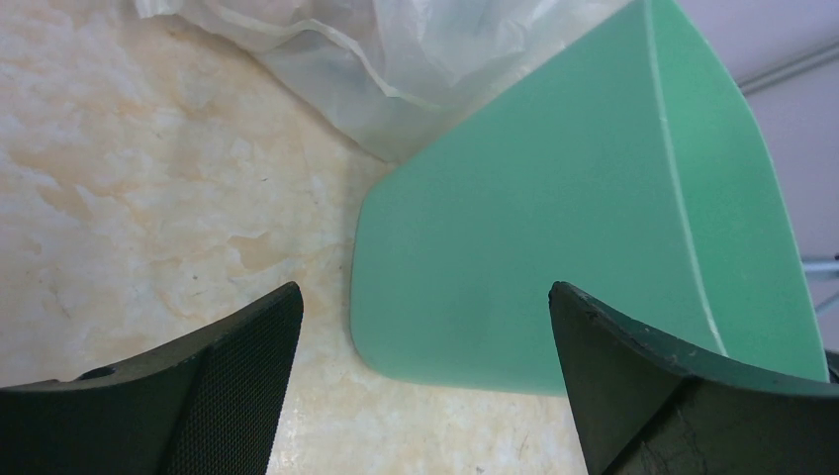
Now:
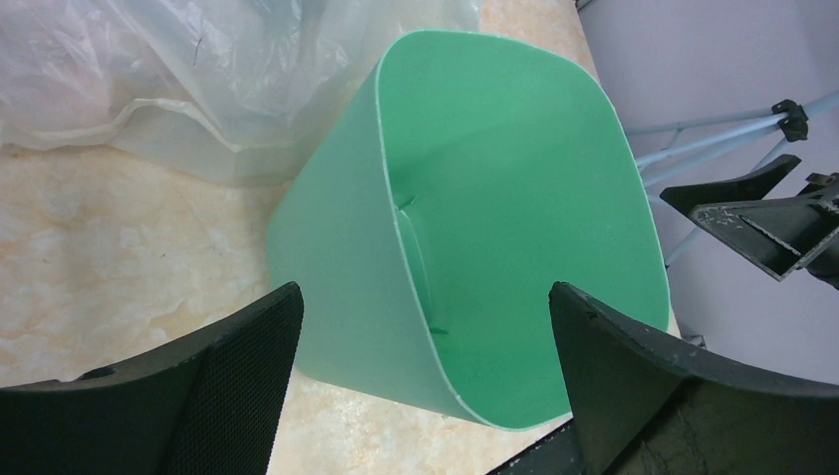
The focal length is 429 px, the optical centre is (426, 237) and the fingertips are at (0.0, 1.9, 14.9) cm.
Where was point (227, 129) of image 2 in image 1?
[391, 69]
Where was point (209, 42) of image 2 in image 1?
out of view
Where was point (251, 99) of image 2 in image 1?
[430, 47]
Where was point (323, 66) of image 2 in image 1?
[500, 44]
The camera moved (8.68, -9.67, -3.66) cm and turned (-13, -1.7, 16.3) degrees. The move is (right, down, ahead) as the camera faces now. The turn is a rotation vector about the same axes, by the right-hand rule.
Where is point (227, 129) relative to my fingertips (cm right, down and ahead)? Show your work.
Same point in image 1: (391, 69)
Lens distortion: small
With the camera's turn undone = (391, 69) rotated by (13, 1.7, -16.3) degrees = (334, -36)
Shift in y = -36 - 129 = -165 px
Pixels from centre = -36 - 237 = -273 px
Depth = (focal length × move down - pixels from centre × move ahead) / shift = (429 × (-9.67) - (-273) × (-3.66)) / (-165) = (-4148.43 - 999.18) / (-165) = -5147.61 / (-165) = 31.2 cm
Right of the camera ≈ -14.6 cm
Down from the camera ≈ -8.0 cm
Offset = (right, down, depth) - fingertips = (-14.6, -8.0, 31.2) - (0.0, 1.9, 14.9) = (-14.6, -9.9, 16.3) cm
Would the fingertips close on that exact spot? no
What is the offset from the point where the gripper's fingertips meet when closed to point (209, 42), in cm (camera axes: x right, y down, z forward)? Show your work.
Same point in image 1: out of view, so can't triangulate
Depth ≈ 27.4 cm
Right of the camera ≈ -14.1 cm
Down from the camera ≈ -12.6 cm
Offset = (right, down, depth) - fingertips = (-14.1, -12.6, 27.4) - (0.0, 1.9, 14.9) = (-14.1, -14.5, 12.5) cm
Would the fingertips close on that exact spot? no
